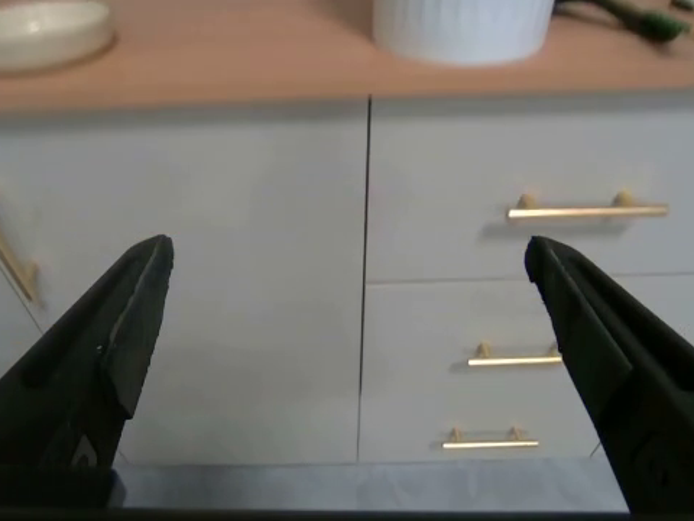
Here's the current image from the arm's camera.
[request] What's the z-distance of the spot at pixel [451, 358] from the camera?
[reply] Estimated at 60.3cm.
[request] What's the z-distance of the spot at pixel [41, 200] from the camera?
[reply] Estimated at 41.8cm.
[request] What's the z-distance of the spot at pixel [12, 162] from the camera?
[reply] Estimated at 39.0cm.
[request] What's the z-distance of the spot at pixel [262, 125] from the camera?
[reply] Estimated at 38.0cm.
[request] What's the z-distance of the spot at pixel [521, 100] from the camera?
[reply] Estimated at 38.5cm.
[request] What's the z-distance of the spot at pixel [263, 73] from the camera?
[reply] Estimated at 34.9cm.
